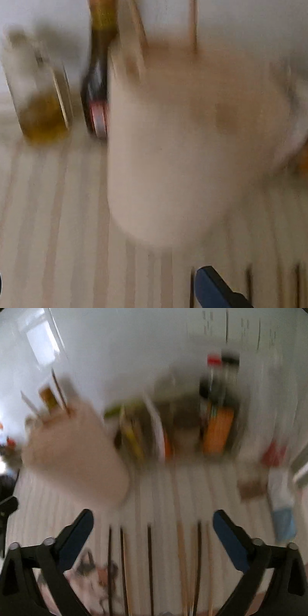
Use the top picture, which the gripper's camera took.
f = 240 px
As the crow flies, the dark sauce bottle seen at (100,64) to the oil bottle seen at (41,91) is 0.089 m.
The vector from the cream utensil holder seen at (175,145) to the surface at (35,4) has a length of 0.277 m.
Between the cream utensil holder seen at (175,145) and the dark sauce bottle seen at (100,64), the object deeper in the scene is the dark sauce bottle.
